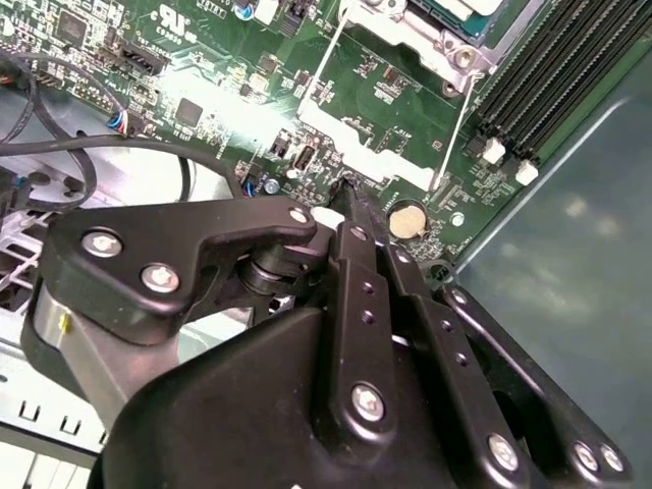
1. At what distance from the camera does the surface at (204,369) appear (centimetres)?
Roughly 6.5cm.
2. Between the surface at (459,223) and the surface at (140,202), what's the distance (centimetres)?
Roughly 18.2cm.
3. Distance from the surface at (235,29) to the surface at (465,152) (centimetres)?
Roughly 12.1cm.
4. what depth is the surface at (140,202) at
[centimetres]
Roughly 23.5cm.
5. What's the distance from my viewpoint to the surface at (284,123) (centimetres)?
Roughly 19.6cm.
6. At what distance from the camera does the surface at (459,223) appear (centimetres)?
Roughly 21.9cm.
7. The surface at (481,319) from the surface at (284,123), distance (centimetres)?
Roughly 13.0cm.
